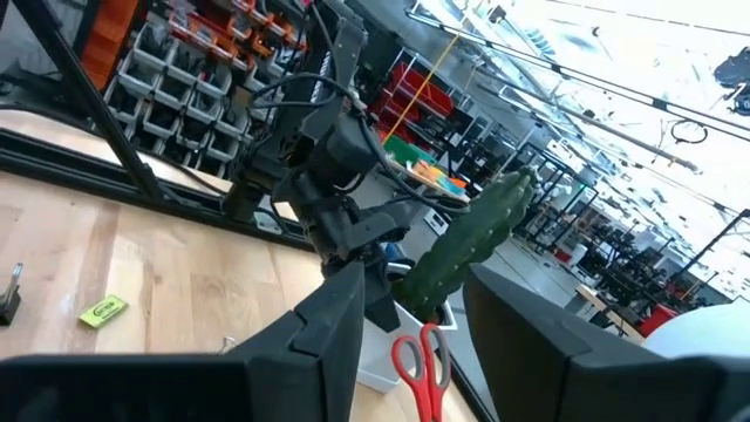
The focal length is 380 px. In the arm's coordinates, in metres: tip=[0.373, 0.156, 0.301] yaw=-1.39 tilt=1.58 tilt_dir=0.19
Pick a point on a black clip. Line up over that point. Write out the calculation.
Black clip: pixel (12, 298)
Spot straight below the gripper: below the image
Gap right in the image ≈ -0.221 m
Gap up in the image ≈ 0.196 m
Image right, in the arm's axes = (cos(yaw), sin(yaw)) = (cos(-1.39), sin(-1.39)) = (0.180, -0.984)
Image up, in the arm's axes = (-sin(yaw), cos(yaw)) = (0.984, 0.180)
Move = gap right · image right + gap up · image up = -0.221 · (0.180, -0.984) + 0.196 · (0.984, 0.180) = (0.153, 0.253) m
Target = tip + move = (0.373, 0.156) + (0.153, 0.253) = (0.526, 0.409) m
Length of the move = √(0.153² + 0.253²) = 0.296 m
Already lined up (within 0.02 m)? 0.296 ≥ 0.02, so no
